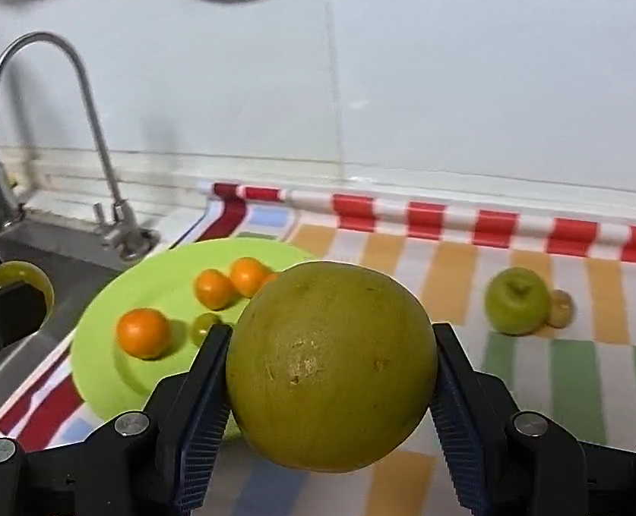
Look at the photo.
The small brownish fruit at (x=561, y=309) has a depth from the camera of 31 cm.
The depth of the green apple at (x=517, y=300) is 31 cm.
The depth of the large yellow-green citrus fruit at (x=331, y=378) is 9 cm.
The actual distance between the green apple at (x=517, y=300) and the small brownish fruit at (x=561, y=309) is close to 4 cm.
Measured from the camera, the spot at (x=225, y=319) sits behind the spot at (x=343, y=407) by 28 cm.
As the crow flies, the spot at (x=361, y=451) to the large yellow-green citrus fruit at (x=331, y=378) is 2 cm.
The vector from the spot at (x=60, y=308) to the spot at (x=225, y=319) has a length of 20 cm.
The spot at (x=346, y=259) is at a depth of 43 cm.
